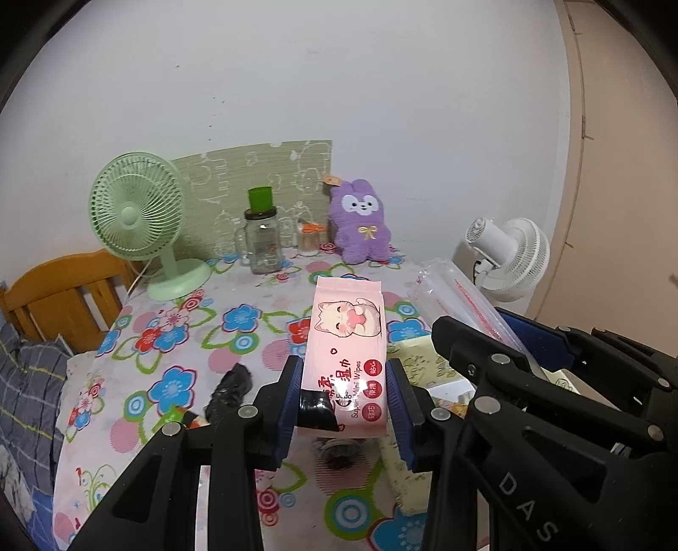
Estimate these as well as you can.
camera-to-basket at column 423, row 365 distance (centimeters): 26.8
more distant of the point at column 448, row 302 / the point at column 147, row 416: point at column 147, row 416
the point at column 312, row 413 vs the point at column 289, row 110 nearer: point at column 312, row 413
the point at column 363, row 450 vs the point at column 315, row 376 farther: point at column 363, row 450
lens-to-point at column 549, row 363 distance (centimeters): 8.9
